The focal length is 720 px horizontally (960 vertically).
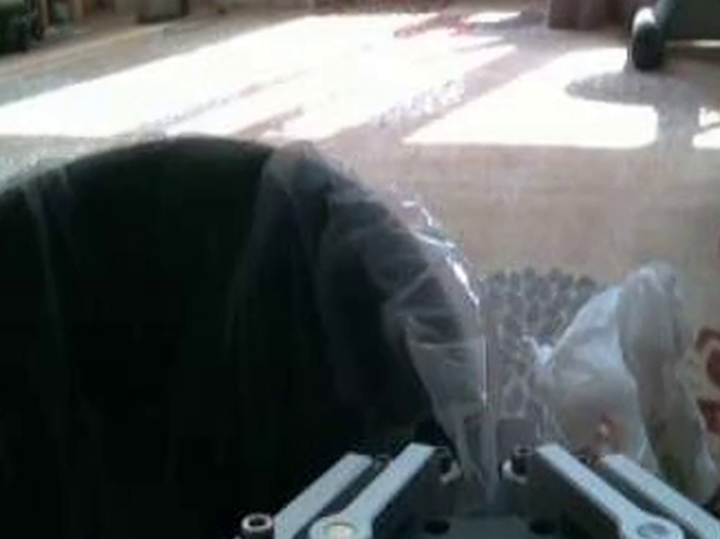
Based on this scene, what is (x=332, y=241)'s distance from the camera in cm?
23.7

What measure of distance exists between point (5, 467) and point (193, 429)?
0.194 feet

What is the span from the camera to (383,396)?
0.740ft

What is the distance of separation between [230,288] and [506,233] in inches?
38.22

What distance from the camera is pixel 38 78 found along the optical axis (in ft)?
7.913

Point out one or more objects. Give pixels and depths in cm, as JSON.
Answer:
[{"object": "bag", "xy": [617, 370], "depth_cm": 69.3}]

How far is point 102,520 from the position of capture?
0.263 meters

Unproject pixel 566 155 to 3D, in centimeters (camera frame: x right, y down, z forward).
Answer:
(41.6, -17.1, 140.9)

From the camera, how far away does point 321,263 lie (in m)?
0.239

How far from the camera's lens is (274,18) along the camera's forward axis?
110.84 inches

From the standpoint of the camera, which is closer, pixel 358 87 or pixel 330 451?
pixel 330 451

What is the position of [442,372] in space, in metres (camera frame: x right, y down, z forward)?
(0.023, 0.021, 0.200)

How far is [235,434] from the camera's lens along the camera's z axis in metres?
0.260

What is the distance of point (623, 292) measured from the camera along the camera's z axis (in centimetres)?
68.1

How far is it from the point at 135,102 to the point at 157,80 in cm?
20.1

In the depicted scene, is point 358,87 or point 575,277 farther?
point 358,87

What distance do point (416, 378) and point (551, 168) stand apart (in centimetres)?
122.3

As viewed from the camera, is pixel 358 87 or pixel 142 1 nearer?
pixel 358 87
